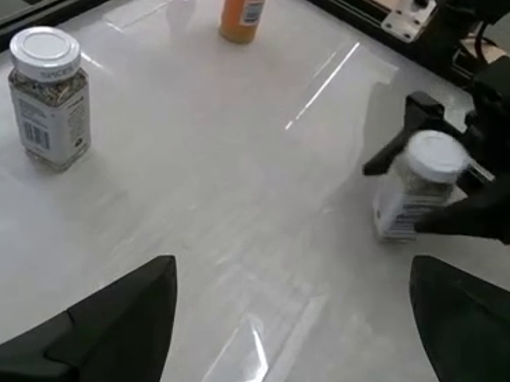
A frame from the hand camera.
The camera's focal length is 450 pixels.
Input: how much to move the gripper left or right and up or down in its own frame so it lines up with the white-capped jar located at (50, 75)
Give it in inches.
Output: left by 6.0 inches, then up by 1.3 inches
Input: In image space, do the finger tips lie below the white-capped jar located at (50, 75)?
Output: yes
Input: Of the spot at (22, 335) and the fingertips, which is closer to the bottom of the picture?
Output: the spot at (22, 335)
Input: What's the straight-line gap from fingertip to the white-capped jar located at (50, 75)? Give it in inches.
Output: roughly 10.4 inches
